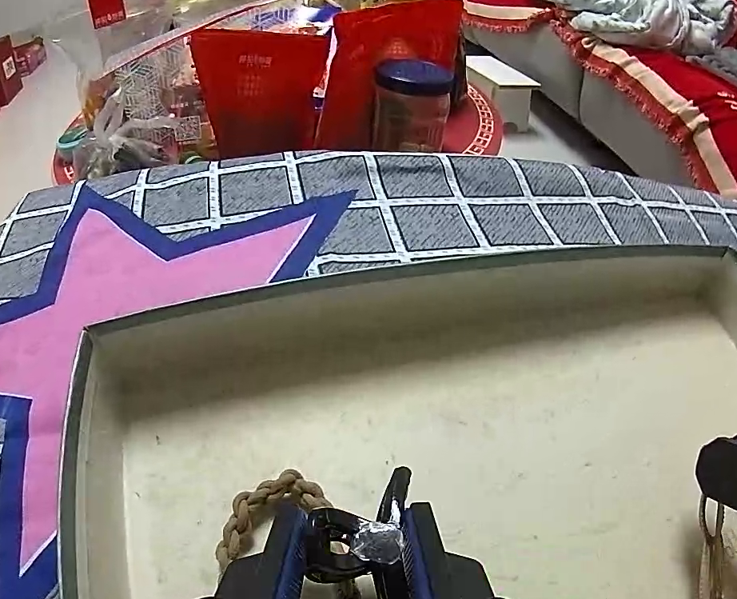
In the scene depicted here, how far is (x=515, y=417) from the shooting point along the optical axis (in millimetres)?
164

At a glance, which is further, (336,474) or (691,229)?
(691,229)

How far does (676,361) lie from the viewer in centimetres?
18.9

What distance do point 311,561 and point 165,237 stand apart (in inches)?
7.00

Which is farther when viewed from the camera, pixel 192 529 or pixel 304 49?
pixel 304 49

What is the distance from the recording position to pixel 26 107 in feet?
5.98

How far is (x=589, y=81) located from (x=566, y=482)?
142.9cm

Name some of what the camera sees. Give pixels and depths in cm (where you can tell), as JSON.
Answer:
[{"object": "grid-pattern cloth", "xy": [430, 221], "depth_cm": 25.0}, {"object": "braided rope bracelet", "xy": [246, 520]}, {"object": "cream tray", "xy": [510, 389], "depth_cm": 17.2}, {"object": "black hair clip", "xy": [342, 548]}]

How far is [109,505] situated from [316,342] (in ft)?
0.29

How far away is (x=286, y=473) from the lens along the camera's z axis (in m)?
0.14

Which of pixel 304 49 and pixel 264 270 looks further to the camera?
pixel 304 49

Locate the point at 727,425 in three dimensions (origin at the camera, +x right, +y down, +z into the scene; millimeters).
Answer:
(157, 46, 168)

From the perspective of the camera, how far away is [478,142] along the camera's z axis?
73.5 cm

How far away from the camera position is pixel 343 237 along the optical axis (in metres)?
0.23

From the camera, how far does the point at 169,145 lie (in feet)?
1.95

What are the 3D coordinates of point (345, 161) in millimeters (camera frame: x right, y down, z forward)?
(-12, -78, 271)

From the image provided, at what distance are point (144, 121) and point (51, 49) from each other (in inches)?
123.43

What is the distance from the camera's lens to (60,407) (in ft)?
0.52
